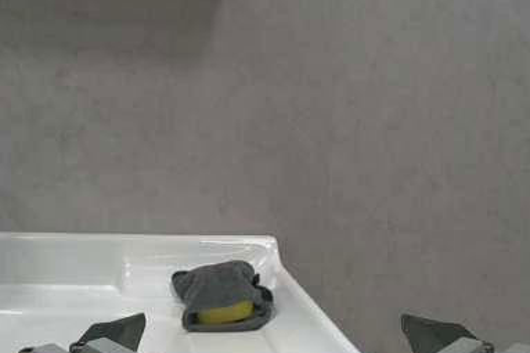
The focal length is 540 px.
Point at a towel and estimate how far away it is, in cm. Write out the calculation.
Pixel: (223, 295)
Opposite edges: (184, 305), (269, 290)
Size in pixels = sqrt((269 - 184)^2 + (305 - 290)^2) = 86 px
True size: about 10.5 cm
Depth = focal length * true size / size in pixels = 540 * 10.5 / 86 = 65.9 cm
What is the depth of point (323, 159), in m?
0.810
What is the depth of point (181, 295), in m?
0.693
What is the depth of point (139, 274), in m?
0.737
